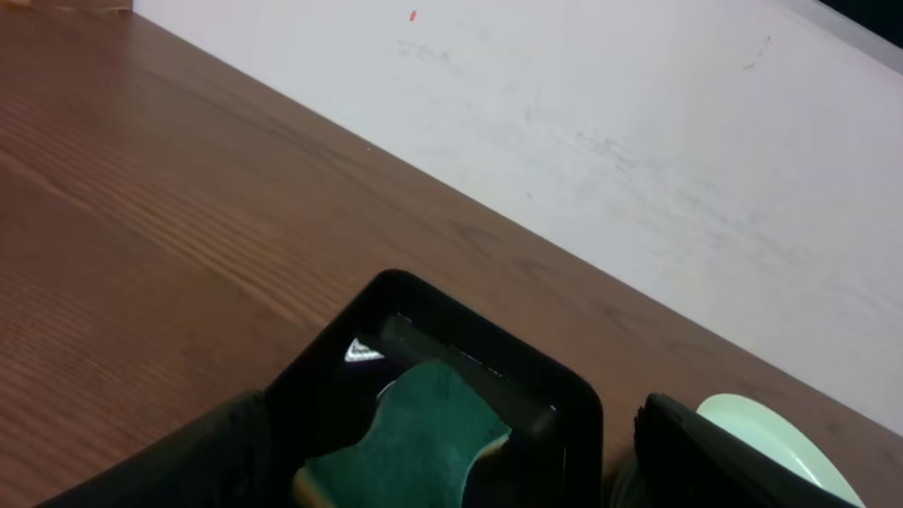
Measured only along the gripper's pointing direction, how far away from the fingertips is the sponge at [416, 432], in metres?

0.113 metres from the fingertips.

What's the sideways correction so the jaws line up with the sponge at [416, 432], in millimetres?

21 millimetres to the left, roughly.

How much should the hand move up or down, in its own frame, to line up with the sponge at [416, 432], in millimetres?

Move the gripper 127 millimetres down.

